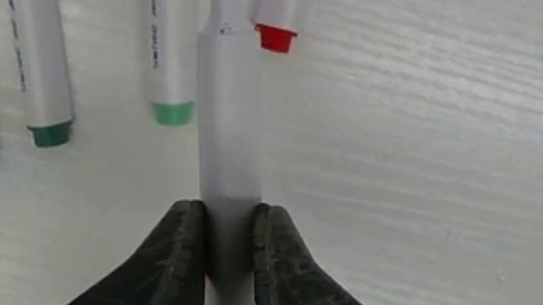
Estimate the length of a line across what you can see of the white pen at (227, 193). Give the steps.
Actual size ≈ 1.2 cm
Edge pixels: (202, 193), (260, 193)
Size in the image = 260 - 202 = 58 px
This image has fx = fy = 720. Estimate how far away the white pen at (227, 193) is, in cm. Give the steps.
Depth = focal length · actual size / size in the image = 720 · 1.2 / 58 = 14.9 cm
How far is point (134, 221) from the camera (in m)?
0.221
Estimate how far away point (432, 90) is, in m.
0.226
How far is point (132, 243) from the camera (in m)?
0.222
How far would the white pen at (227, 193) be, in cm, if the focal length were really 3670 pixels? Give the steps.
Depth = focal length · actual size / size in the image = 3670 · 1.2 / 58 = 75.9 cm
